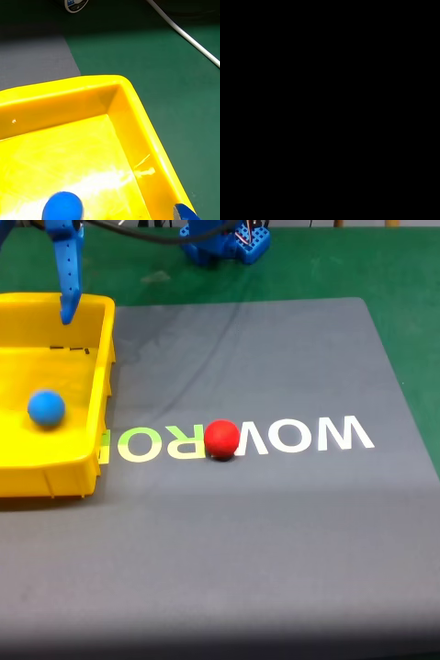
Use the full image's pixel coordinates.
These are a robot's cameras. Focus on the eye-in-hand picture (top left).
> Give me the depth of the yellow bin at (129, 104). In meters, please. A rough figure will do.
0.17 m
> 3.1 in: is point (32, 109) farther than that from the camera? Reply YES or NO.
YES
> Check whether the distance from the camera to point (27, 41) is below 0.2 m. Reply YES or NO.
NO
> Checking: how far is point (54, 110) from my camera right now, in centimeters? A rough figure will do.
17 cm
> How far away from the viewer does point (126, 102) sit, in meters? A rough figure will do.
0.18 m
